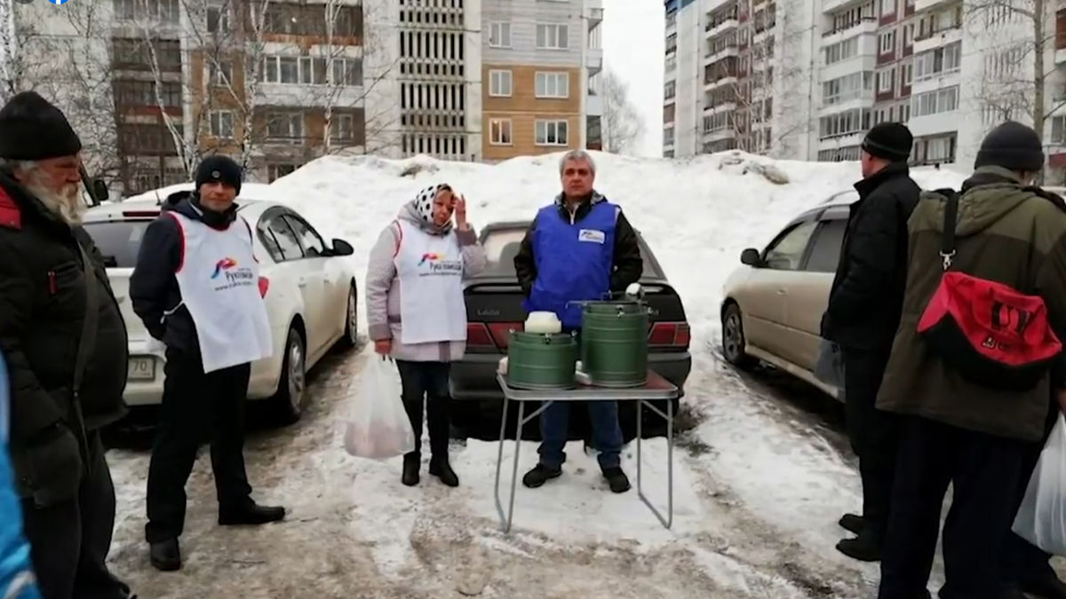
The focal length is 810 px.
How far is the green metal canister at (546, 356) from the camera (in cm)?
385.7
